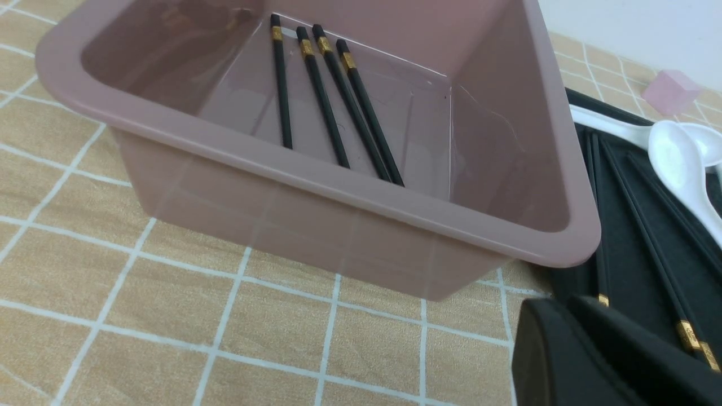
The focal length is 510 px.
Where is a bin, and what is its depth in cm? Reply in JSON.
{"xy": [338, 189], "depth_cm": 18.3}
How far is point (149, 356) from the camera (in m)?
0.207
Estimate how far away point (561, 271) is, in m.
0.314
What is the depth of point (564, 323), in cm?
10.2
